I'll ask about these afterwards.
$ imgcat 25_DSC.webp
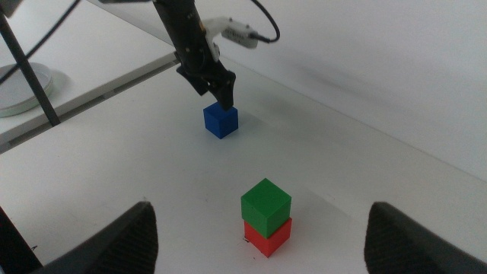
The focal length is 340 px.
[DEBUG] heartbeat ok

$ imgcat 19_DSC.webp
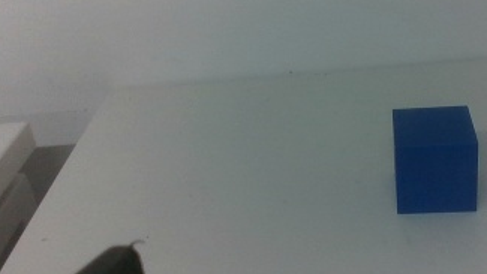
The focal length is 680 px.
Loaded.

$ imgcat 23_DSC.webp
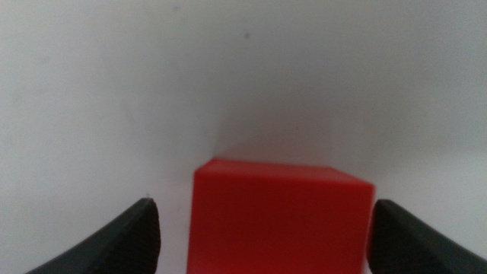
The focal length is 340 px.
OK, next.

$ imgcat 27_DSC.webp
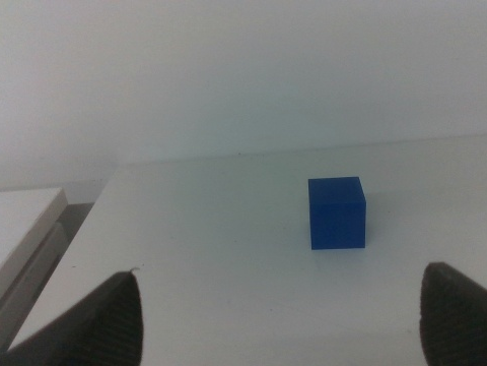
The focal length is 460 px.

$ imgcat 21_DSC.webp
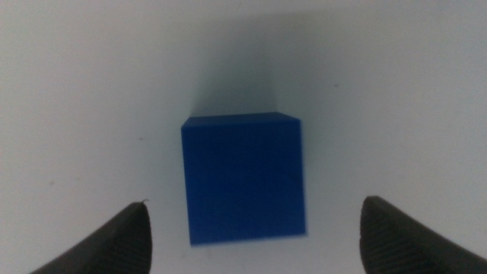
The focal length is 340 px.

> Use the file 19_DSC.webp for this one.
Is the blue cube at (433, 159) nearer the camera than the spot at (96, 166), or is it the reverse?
The blue cube at (433, 159)
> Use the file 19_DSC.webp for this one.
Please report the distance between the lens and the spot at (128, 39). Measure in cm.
64.0 centimetres
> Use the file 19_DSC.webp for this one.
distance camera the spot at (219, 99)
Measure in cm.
61.5 centimetres
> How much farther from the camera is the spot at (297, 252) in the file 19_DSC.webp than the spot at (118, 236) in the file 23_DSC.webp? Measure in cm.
31.8 centimetres
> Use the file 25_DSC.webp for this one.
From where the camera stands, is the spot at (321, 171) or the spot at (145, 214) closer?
The spot at (145, 214)
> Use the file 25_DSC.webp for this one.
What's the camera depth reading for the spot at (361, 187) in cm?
60.5 centimetres
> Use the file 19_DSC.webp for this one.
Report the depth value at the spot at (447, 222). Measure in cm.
40.9 centimetres
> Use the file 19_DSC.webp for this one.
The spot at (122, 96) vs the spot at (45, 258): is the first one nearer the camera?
No
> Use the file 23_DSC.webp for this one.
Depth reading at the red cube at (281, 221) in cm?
10.5 centimetres
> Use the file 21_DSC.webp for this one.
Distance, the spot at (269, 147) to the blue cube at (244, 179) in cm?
1.7 centimetres
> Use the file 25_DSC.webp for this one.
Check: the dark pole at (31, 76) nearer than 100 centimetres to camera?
Yes
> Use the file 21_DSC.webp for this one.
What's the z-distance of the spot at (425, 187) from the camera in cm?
20.6 centimetres
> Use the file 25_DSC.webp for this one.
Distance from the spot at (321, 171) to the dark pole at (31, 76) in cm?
56.5 centimetres
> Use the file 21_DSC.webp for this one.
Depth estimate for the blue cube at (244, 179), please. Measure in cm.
14.4 centimetres
